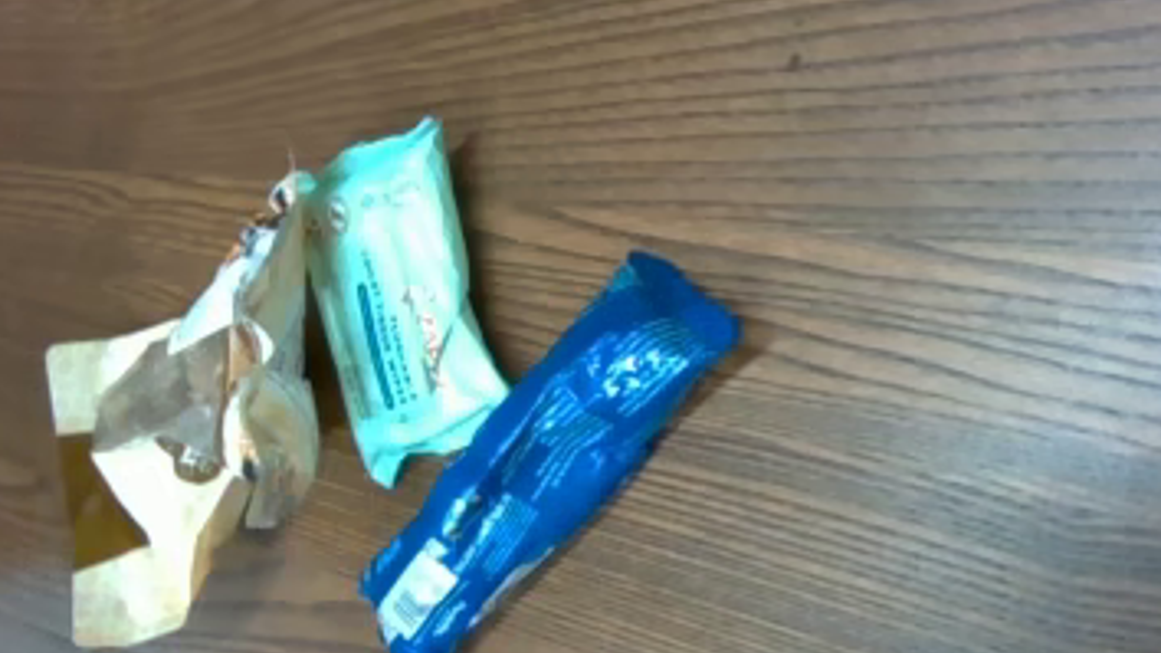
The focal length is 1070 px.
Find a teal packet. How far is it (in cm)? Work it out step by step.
Location: (421, 382)
Edge pixels: (360, 146), (437, 451)
Span in pixels = √((437 - 360)² + (451 - 146)²) = 315 px
Real span ≈ 12.2 cm
Distance from the camera = focal length · real span / span in pixels = 1070 · 12.2 / 315 = 41.4 cm
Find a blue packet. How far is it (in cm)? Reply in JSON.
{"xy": [559, 447], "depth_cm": 35.5}
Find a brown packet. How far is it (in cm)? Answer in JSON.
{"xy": [182, 398], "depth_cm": 41.3}
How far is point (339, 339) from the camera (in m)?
0.42
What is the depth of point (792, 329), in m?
0.35
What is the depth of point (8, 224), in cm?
58.4
